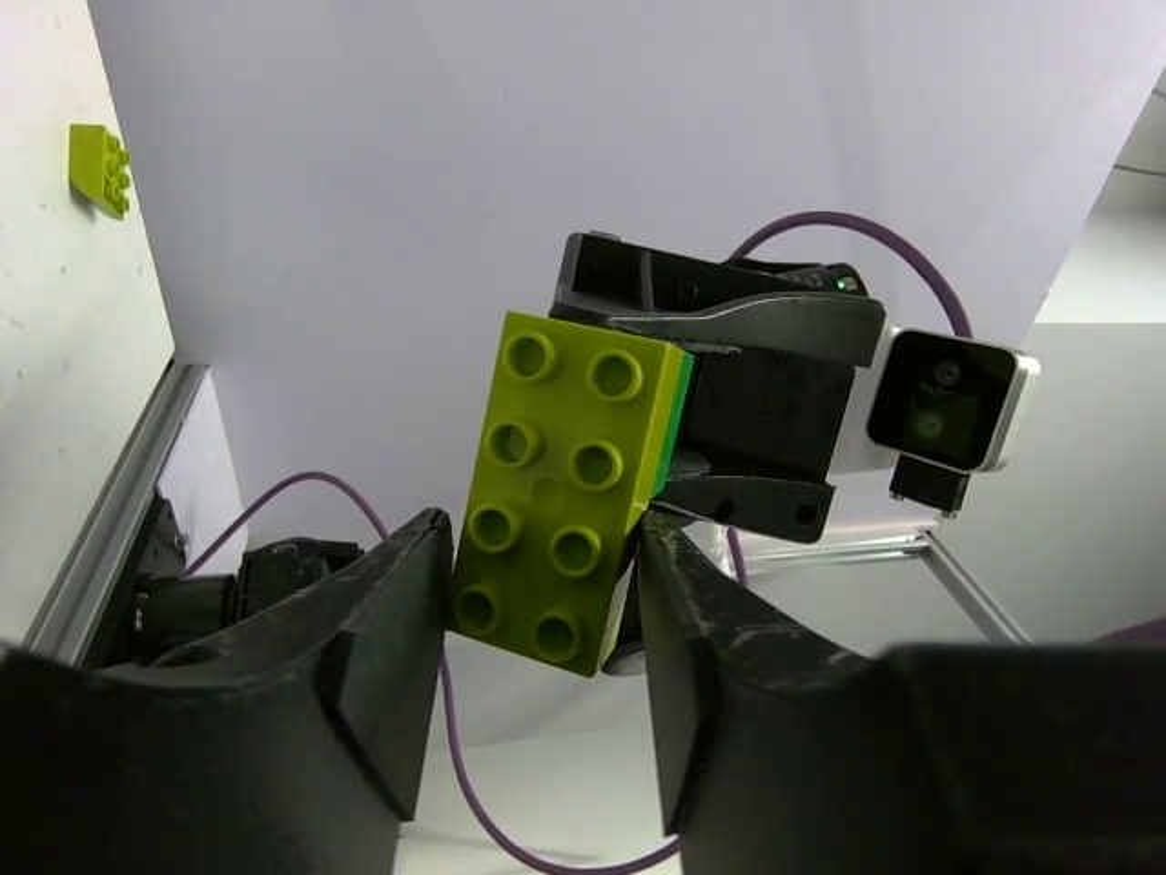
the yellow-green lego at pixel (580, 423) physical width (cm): 3
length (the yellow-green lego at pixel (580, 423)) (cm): 6
